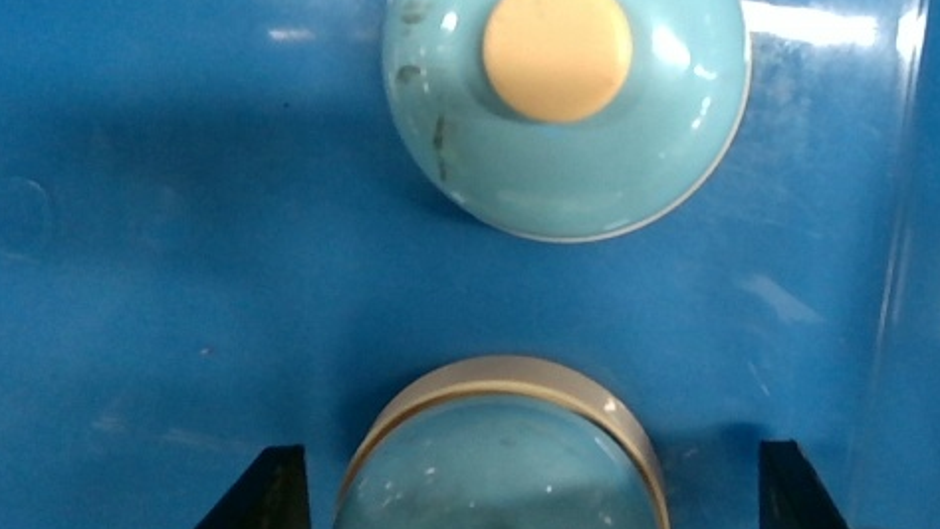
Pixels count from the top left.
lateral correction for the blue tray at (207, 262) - Left.
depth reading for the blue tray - 15 centimetres.
